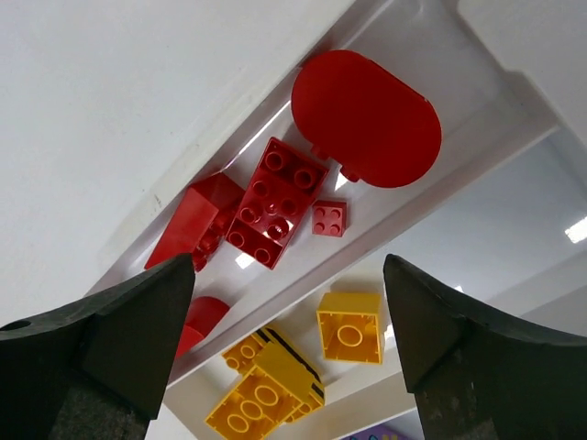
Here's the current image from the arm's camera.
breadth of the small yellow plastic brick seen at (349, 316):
3.3cm
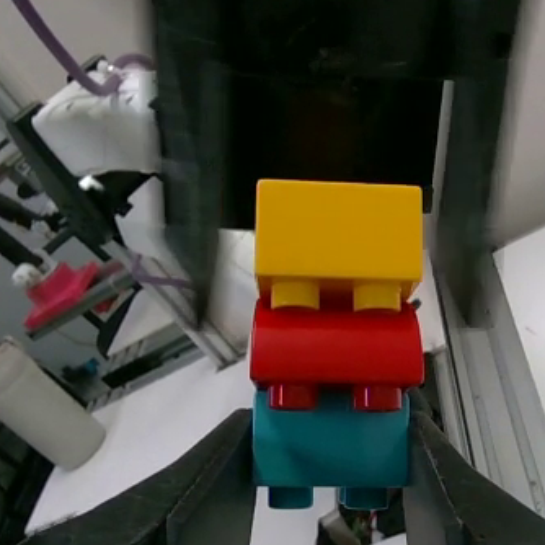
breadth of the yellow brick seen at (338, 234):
2.0cm
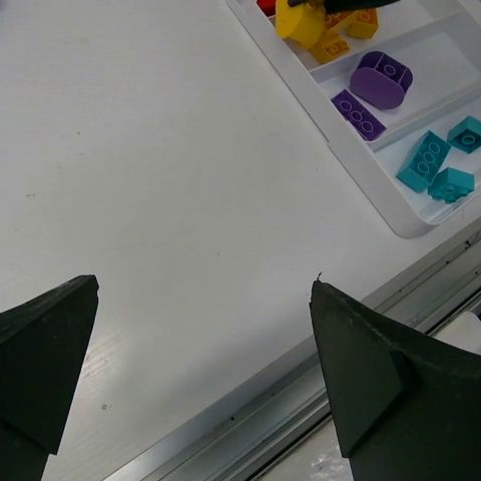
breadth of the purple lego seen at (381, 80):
5.9cm
